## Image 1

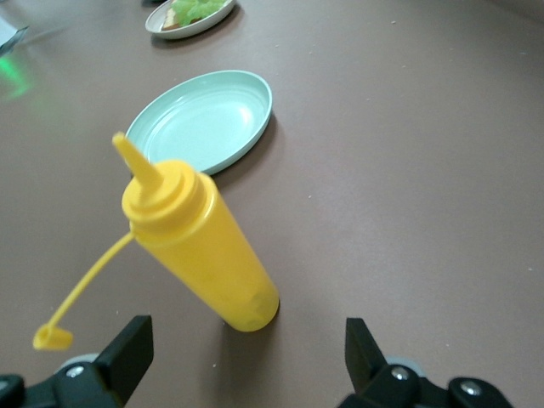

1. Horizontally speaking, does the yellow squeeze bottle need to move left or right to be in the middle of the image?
right
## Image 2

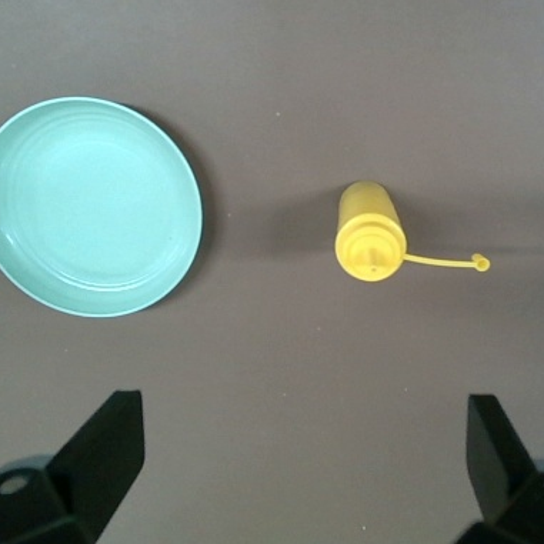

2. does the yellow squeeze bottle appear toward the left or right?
right
